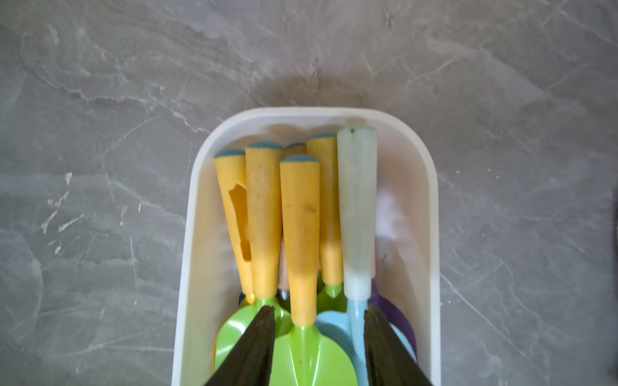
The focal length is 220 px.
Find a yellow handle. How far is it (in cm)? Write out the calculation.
Pixel: (299, 166)
Opposite edges: (300, 154), (300, 326)
Apparent span = 326 - 154 = 172 px
Real span ≈ 10.5 cm
Distance from the camera = focal length · real span / apparent span = 220 · 10.5 / 172 = 13.4 cm
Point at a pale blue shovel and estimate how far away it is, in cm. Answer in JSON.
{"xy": [342, 326], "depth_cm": 14.9}
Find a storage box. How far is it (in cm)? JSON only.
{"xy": [406, 221], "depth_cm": 16.8}
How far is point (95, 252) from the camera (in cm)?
21.6
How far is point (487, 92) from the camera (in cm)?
21.1
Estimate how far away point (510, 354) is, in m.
0.189
